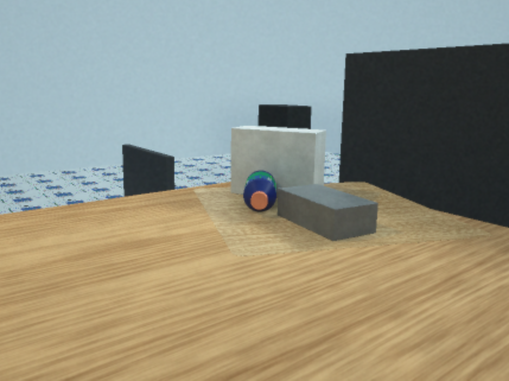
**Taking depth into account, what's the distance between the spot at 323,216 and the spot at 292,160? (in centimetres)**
22.5

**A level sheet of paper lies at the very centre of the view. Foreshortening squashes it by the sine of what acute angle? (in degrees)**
13

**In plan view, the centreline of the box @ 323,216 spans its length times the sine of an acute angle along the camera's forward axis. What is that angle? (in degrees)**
60

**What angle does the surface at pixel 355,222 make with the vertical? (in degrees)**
0

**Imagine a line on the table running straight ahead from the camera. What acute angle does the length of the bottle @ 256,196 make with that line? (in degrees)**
2

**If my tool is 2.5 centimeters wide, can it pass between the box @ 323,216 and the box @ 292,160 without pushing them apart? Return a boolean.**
True

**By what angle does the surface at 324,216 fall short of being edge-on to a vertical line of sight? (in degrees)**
0

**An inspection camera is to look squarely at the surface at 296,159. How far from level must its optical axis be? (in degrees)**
0

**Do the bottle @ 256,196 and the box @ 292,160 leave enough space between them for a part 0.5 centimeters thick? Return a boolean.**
True

